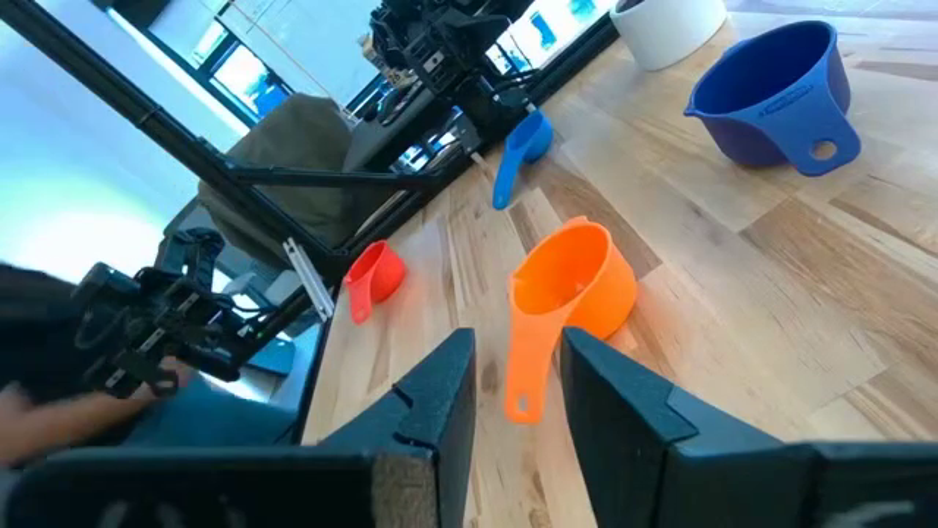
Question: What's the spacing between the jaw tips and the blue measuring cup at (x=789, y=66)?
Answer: 32.0 centimeters

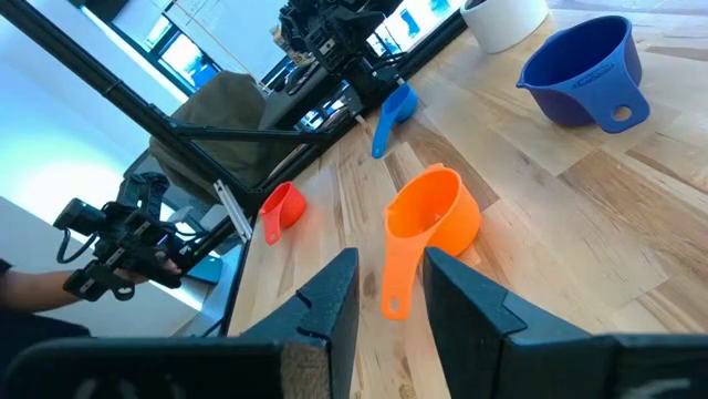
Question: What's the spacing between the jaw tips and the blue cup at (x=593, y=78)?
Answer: 24.2 centimeters

